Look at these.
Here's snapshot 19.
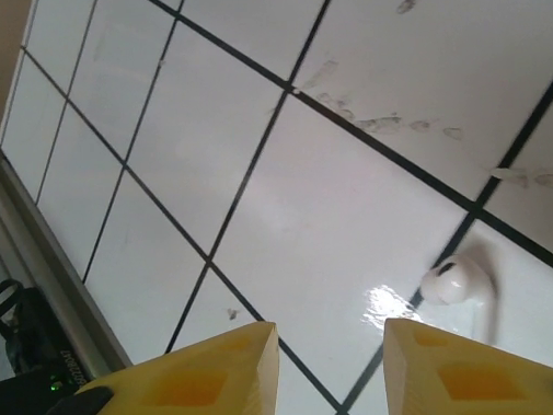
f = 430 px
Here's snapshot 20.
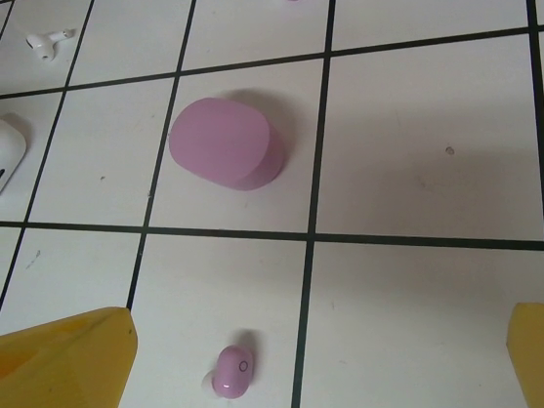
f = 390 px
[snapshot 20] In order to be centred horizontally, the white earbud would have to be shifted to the right.
